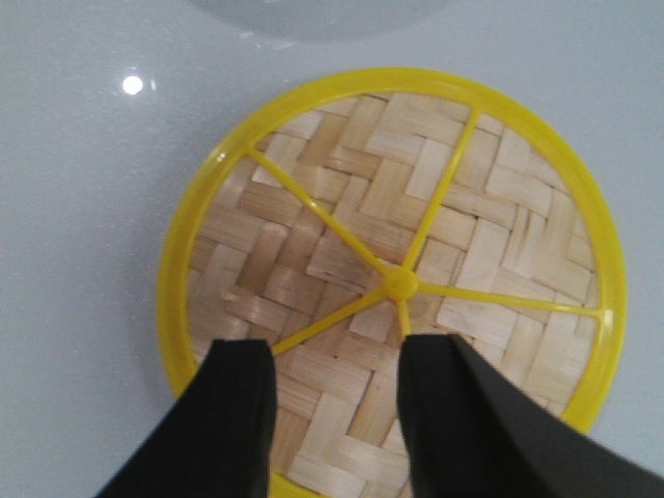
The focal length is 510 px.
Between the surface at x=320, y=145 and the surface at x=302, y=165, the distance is 1.3 cm.
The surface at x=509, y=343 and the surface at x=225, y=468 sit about 18.1 cm from each other.
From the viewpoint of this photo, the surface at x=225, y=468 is 7.2 cm away.
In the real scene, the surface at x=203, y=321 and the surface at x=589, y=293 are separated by 17.9 cm, point to point.
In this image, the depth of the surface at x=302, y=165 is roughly 24.0 cm.
